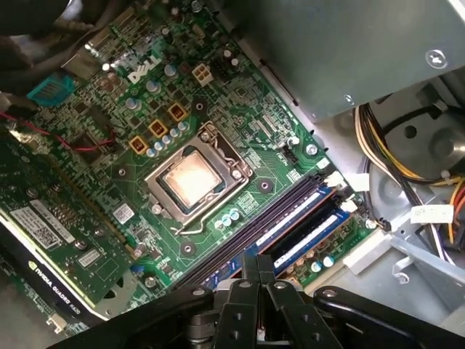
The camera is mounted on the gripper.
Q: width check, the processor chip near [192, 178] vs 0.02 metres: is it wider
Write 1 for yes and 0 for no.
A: 1
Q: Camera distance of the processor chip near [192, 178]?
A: approximately 0.208 metres
